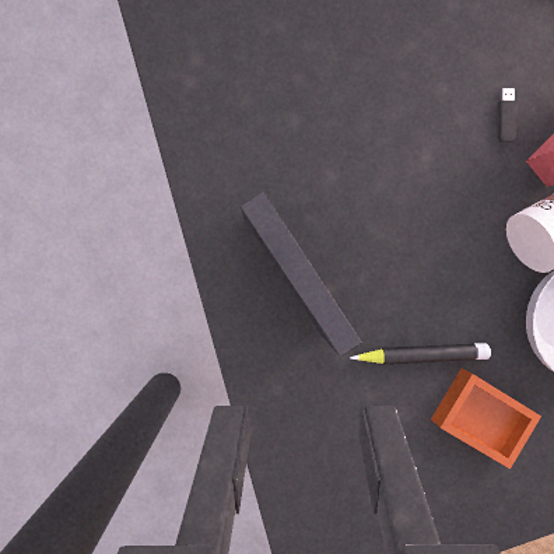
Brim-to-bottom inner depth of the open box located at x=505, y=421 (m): 0.014 m
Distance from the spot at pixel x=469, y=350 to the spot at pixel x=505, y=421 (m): 0.090 m
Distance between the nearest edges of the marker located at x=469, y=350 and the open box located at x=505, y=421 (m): 0.010 m
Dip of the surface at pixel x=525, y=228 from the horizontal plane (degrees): 90 degrees
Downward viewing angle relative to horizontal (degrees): 86 degrees
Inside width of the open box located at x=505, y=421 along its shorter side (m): 0.046 m
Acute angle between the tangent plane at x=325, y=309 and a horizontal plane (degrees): 0 degrees
